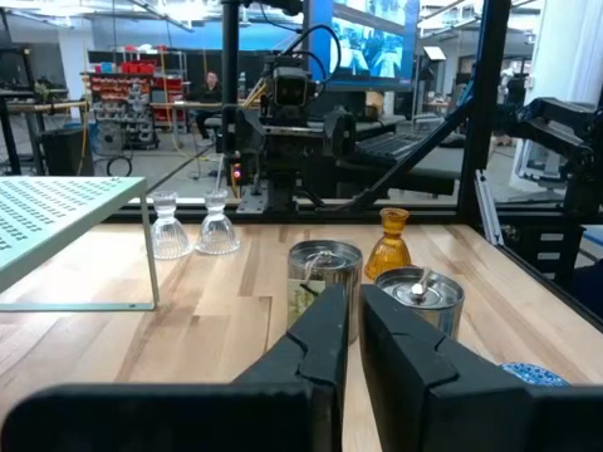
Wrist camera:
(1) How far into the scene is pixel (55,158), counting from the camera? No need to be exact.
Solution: 9 ft.
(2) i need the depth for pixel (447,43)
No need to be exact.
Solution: 10 ft.
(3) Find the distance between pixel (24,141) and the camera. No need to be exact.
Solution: 9 ft.
